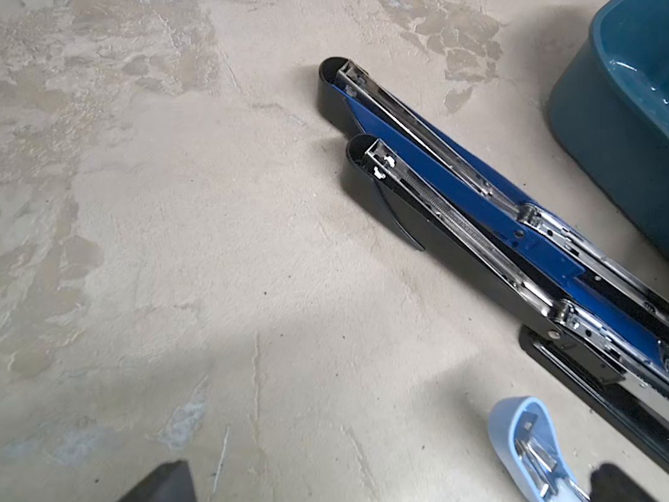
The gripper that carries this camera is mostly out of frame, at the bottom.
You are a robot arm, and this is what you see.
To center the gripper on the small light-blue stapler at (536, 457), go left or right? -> right
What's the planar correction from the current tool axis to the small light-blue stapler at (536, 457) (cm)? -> right 7.0 centimeters, then down 7.7 centimeters
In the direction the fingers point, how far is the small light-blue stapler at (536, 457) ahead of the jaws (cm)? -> around 6.8 centimeters
